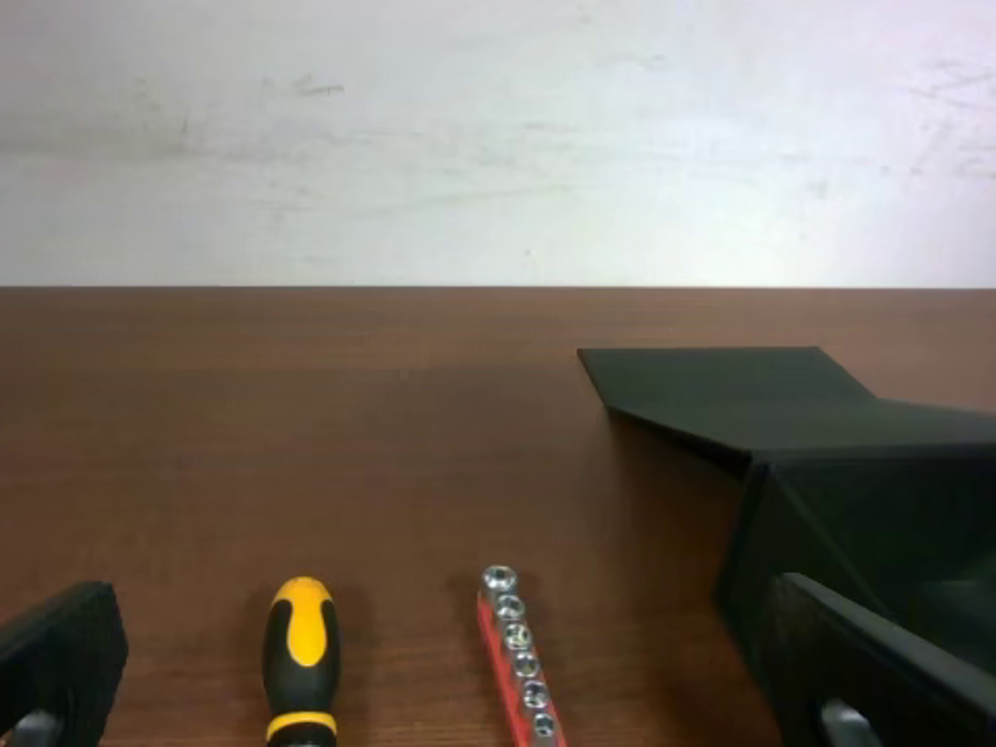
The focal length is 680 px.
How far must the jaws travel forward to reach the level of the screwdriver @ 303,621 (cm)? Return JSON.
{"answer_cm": 12}
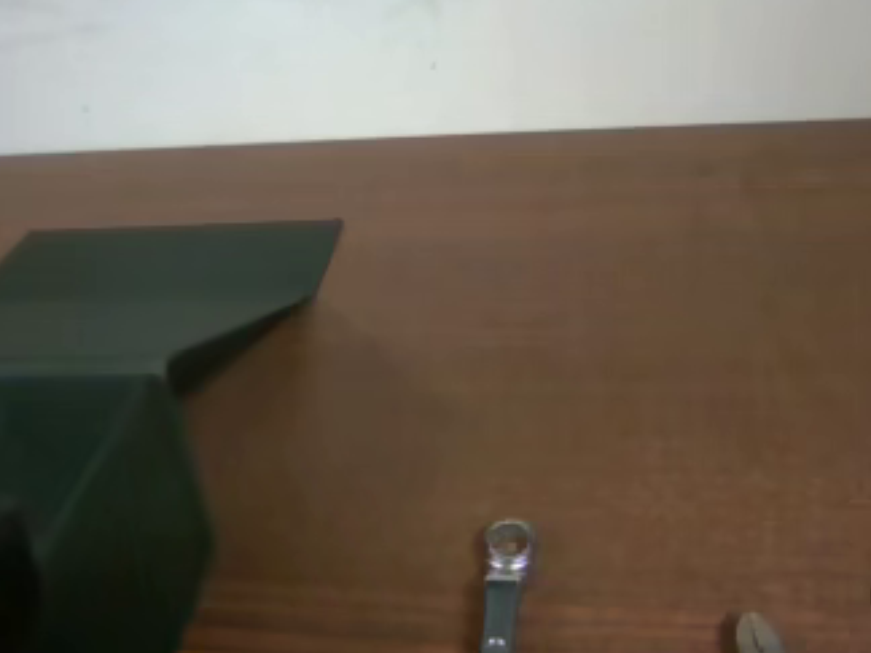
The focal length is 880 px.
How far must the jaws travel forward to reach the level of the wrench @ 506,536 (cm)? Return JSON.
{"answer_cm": 17}
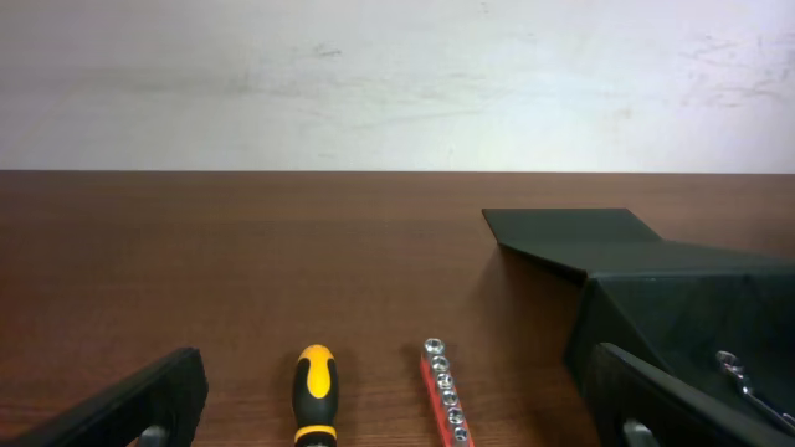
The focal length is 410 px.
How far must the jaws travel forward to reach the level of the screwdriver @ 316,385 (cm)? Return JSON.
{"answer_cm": 11}
